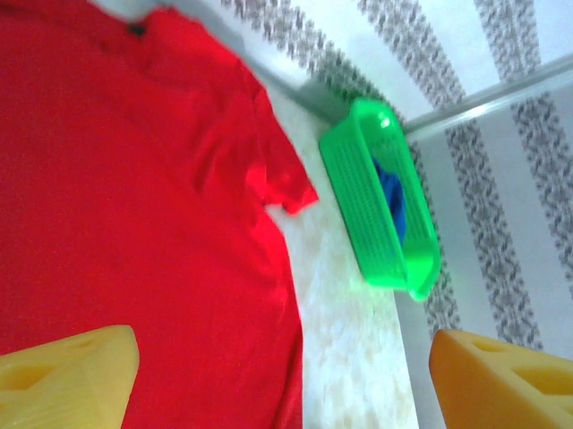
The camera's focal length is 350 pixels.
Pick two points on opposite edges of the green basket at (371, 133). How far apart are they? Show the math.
Physical size ≈ 34.3 cm
Edges: (351, 110), (415, 300)
Size in the image = √((415 - 351)² + (300 - 110)²) = 200 px
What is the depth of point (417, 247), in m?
0.790
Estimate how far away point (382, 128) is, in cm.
77.1
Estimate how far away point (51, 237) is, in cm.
26.9
